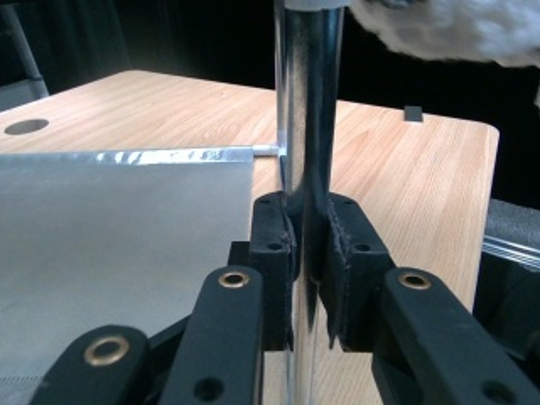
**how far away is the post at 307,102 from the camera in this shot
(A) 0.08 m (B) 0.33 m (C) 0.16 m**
A

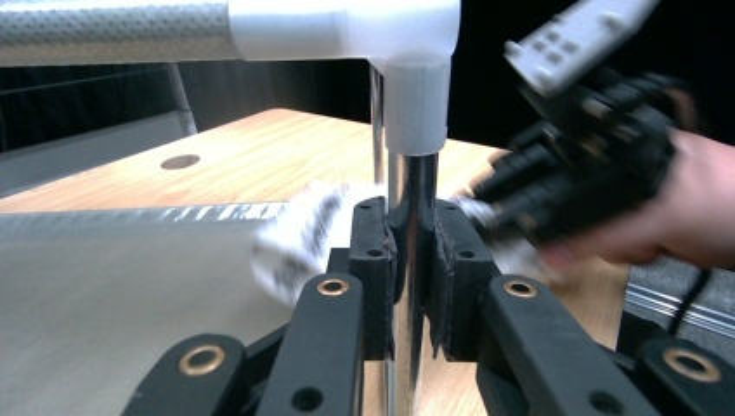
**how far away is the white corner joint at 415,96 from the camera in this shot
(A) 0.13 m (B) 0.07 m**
B

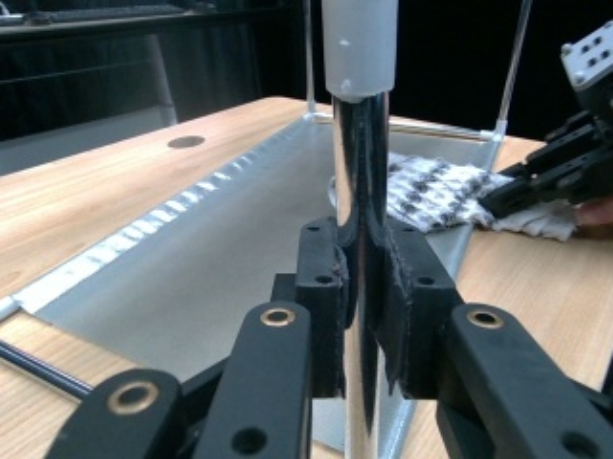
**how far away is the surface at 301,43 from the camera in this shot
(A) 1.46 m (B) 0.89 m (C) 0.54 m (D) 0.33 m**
A

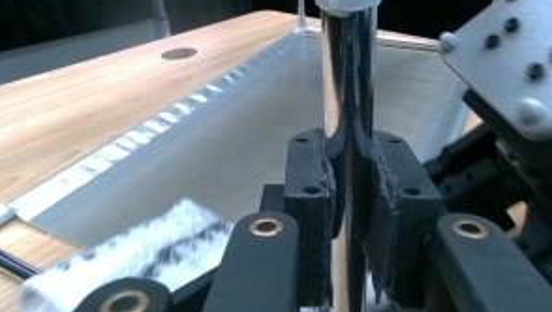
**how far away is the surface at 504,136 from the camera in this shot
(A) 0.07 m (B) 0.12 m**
B

